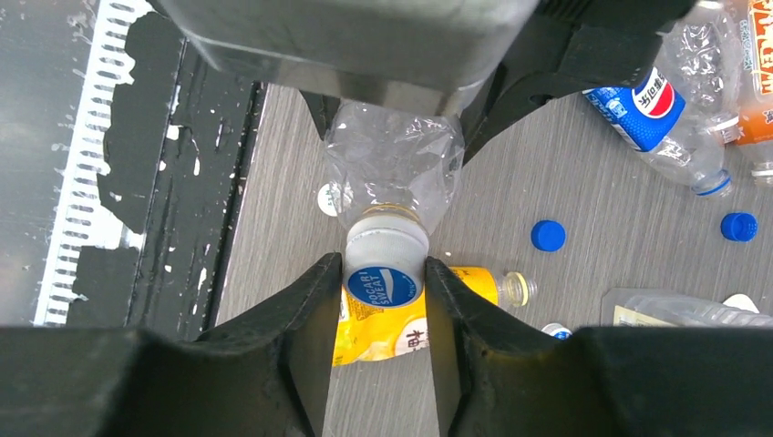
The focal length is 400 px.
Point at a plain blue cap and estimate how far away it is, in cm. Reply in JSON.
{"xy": [549, 234], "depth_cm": 37.1}
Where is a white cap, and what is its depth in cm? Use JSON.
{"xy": [387, 240], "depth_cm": 13.5}
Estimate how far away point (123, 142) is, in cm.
31.8
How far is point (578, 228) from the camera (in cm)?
38.8
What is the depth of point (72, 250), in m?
0.316
